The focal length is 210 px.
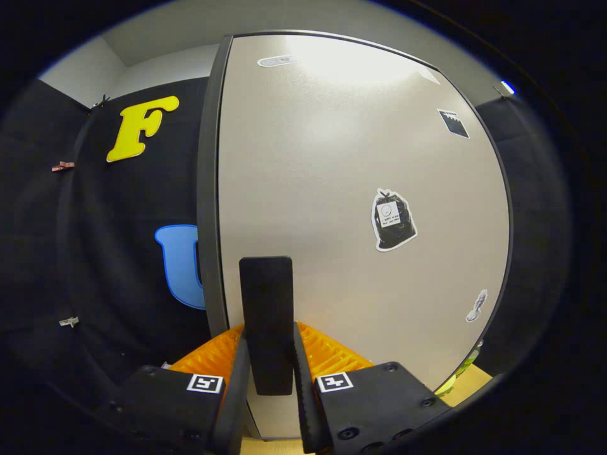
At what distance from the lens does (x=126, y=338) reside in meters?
0.434

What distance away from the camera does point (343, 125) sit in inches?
5.82

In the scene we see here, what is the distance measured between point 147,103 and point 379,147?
918 mm

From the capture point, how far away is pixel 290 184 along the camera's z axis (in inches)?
5.60

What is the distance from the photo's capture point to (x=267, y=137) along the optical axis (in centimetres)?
14.2

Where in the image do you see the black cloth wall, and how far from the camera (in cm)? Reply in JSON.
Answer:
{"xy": [114, 265], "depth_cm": 45.4}

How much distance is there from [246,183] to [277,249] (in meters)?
0.059

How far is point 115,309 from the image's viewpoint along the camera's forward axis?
17.11 inches

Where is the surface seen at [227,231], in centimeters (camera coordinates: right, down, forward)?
(-5.5, 0.3, 14.3)

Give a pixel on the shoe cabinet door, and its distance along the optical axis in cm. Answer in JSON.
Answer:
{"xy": [355, 189], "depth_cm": 14.6}

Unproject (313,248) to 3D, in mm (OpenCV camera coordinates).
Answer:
(8, 17, 144)

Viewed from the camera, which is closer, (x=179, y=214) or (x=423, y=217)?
(x=423, y=217)

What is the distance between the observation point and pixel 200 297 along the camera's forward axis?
530 mm

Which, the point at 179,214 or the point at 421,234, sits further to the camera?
the point at 179,214

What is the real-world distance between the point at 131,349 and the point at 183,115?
1041mm

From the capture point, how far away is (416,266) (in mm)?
156

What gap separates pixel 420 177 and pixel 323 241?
108 mm

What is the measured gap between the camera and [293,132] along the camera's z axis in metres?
0.143
